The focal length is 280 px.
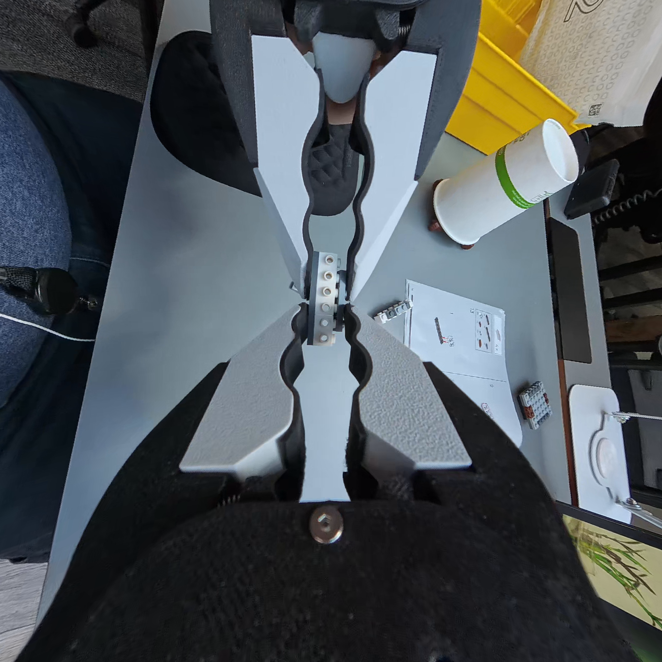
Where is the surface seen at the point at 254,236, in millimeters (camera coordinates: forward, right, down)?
(246, -68, -84)

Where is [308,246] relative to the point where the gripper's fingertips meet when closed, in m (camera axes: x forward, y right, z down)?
(-0.019, -0.009, -0.028)

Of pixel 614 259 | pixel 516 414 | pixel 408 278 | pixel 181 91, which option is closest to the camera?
pixel 181 91

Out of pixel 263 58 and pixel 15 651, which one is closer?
pixel 263 58

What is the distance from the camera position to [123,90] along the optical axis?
88.2 centimetres

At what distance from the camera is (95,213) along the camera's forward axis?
0.249 metres

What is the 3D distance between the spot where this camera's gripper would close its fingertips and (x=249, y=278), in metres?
0.115

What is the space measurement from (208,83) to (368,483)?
0.366 metres

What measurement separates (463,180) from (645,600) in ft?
1.462

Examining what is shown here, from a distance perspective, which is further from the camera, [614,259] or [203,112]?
[614,259]

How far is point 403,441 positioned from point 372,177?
0.344 ft

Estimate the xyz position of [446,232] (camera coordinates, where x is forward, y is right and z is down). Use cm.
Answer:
(33.8, 14.0, -12.0)

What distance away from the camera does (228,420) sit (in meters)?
0.075

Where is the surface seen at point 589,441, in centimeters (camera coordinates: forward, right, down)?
(44.4, 41.3, 17.6)

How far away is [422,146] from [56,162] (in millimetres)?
306

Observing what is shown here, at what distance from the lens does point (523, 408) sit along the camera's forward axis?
36.8cm

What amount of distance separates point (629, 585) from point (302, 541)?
1.401ft

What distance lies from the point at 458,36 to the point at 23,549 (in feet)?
1.503

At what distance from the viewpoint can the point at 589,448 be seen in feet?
1.446

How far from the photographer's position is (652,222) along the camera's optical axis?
1.402 metres

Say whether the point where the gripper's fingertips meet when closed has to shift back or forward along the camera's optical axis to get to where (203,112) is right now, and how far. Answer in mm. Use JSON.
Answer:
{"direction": "forward", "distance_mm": 70}

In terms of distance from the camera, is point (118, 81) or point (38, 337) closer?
point (38, 337)

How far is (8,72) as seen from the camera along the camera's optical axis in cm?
26.5

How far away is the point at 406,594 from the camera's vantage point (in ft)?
0.138

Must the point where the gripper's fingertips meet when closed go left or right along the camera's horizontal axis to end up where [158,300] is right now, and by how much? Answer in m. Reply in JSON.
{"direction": "left", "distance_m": 0.126}

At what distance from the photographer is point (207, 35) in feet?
0.761

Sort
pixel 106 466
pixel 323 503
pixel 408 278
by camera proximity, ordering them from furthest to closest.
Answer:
pixel 408 278 → pixel 106 466 → pixel 323 503
